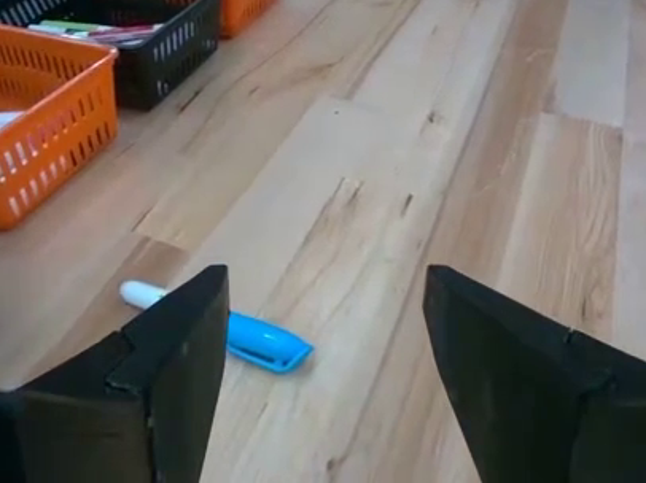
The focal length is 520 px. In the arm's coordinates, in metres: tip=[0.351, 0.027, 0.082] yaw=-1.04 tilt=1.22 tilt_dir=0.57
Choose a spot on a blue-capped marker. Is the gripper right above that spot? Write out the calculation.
Blue-capped marker: at (264, 345)
Where the gripper would land: (343, 476)
Error right in the picture ≈ -0.025 m
Error up in the picture ≈ 0.044 m
Picture right, in the arm's axes = (cos(yaw), sin(yaw)) = (cos(-1.04), sin(-1.04)) = (0.506, -0.862)
Picture up, in the arm's axes = (-sin(yaw), cos(yaw)) = (0.862, 0.506)
Move = error right · picture right + error up · picture up = -0.025 · (0.506, -0.862) + 0.044 · (0.862, 0.506) = (0.025, 0.044) m
New position = tip + move = (0.351, 0.027) + (0.025, 0.044) = (0.376, 0.071) m
Length of the move = √(0.025² + 0.044²) = 0.051 m
Lined up (within 0.02 m)? 0.051 ≥ 0.02, so no
